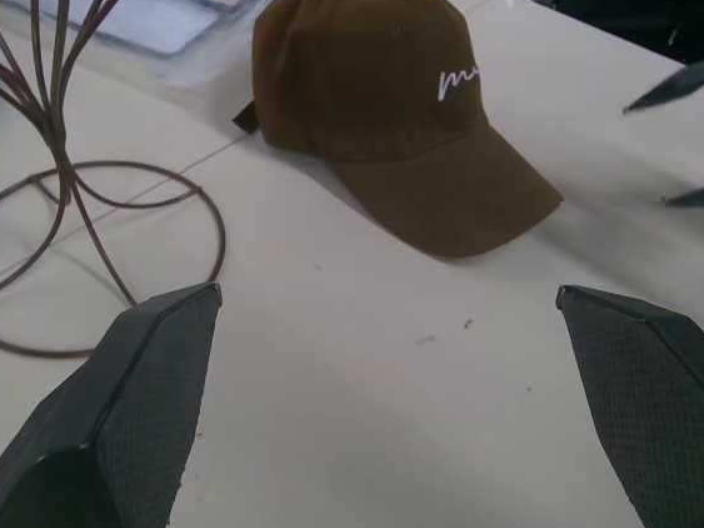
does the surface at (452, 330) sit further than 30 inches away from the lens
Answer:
no
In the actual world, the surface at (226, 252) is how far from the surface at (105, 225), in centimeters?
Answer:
8 centimeters
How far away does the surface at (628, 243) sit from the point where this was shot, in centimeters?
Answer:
36 centimeters
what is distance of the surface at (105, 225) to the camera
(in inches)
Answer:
12 inches
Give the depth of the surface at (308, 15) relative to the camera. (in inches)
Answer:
13 inches
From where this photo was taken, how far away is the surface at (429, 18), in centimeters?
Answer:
33 centimeters
